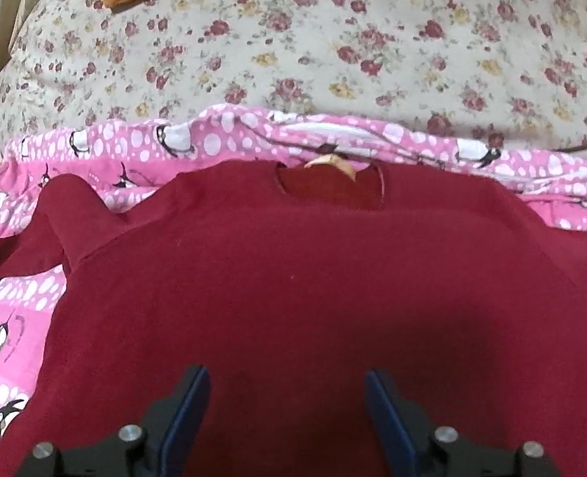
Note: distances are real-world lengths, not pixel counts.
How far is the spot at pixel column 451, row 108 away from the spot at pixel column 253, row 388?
30.7 cm

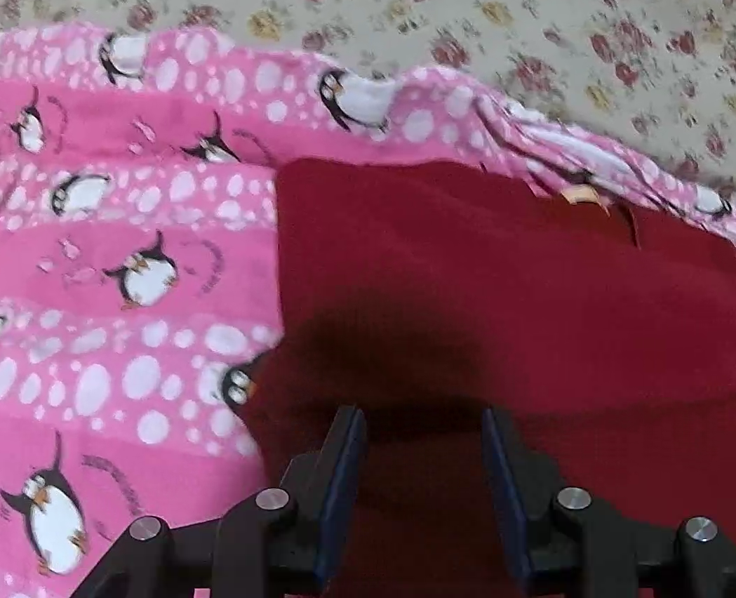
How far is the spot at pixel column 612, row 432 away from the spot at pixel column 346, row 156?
23.2 cm

